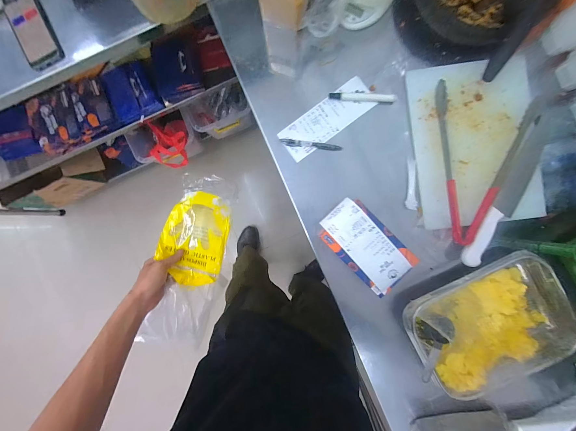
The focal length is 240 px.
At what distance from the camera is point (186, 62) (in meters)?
0.899

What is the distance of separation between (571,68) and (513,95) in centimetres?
10.9

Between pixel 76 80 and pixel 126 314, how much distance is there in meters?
0.962

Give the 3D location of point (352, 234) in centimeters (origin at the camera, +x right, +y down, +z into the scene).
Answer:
(12.8, 3.8, 48.4)

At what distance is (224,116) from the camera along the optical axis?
1199 mm

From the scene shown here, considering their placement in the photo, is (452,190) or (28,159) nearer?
(452,190)

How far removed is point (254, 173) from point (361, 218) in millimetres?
962

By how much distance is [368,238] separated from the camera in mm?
484

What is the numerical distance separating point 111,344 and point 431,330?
0.575 metres

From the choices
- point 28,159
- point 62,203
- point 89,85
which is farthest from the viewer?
point 62,203

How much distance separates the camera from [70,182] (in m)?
1.170

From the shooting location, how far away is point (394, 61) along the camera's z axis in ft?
1.827

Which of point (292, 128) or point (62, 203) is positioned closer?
point (292, 128)

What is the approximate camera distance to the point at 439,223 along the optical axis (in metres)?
0.525

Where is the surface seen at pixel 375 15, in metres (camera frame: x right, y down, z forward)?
(0.193, -0.442, 0.541)

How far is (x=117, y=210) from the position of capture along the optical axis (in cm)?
176.8

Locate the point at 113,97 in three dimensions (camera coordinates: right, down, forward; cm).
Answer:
(-64.1, -43.4, 89.8)

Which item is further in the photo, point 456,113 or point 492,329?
point 456,113

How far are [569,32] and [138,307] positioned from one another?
100.7 cm

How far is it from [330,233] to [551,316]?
487 millimetres

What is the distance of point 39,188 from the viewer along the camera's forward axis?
1.122m

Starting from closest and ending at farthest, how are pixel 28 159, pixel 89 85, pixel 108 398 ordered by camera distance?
pixel 108 398
pixel 89 85
pixel 28 159

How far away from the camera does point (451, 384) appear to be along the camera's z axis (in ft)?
1.632
